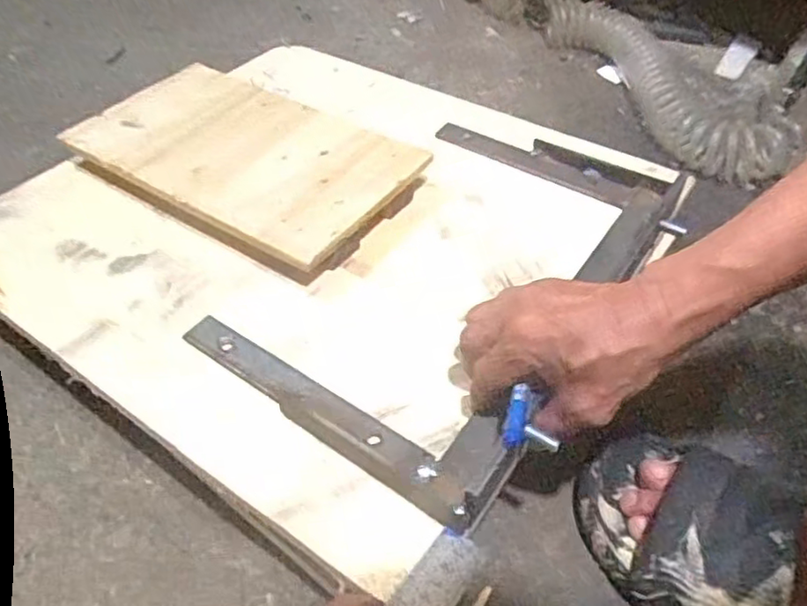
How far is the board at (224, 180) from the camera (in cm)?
60.5
